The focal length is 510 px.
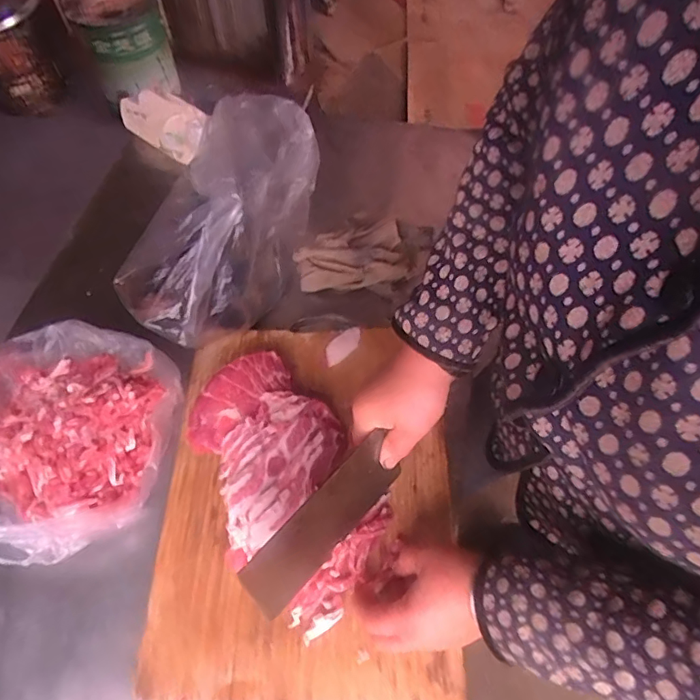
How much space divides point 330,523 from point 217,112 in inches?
20.83

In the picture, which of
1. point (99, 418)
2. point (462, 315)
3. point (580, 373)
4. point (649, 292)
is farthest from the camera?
point (99, 418)

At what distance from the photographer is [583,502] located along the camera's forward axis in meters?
0.395

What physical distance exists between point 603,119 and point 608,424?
0.145 m

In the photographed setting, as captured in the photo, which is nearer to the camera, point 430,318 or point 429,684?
point 430,318

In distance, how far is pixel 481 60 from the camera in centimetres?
186.0

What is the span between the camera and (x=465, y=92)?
1775mm

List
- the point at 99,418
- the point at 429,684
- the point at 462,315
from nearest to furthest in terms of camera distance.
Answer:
the point at 462,315, the point at 429,684, the point at 99,418

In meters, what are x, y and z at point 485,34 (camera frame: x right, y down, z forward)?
(0.501, -1.170, 1.908)

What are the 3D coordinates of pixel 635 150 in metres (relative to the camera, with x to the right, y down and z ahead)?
(0.125, -0.087, 0.225)

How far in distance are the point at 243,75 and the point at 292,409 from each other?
5.206ft

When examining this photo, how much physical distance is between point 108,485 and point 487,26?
2081 mm

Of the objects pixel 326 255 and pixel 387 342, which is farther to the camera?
pixel 326 255

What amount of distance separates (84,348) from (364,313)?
0.343 metres

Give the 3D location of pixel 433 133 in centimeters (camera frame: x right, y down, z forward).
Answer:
(13.4, -34.6, 82.4)

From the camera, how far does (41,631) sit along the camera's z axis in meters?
0.477

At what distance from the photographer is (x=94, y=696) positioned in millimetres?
471

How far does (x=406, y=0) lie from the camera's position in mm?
2001

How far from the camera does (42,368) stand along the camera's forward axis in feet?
2.051

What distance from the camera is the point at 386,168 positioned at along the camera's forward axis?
2.621ft

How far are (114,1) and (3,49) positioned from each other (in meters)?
0.367

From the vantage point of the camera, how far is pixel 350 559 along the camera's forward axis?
0.505 metres
